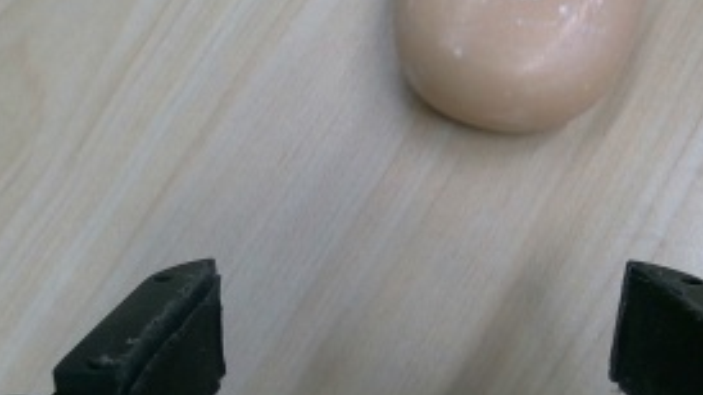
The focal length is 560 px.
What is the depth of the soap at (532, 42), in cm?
12.6
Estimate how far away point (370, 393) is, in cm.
13.1
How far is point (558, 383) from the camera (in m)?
0.128
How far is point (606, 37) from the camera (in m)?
0.121
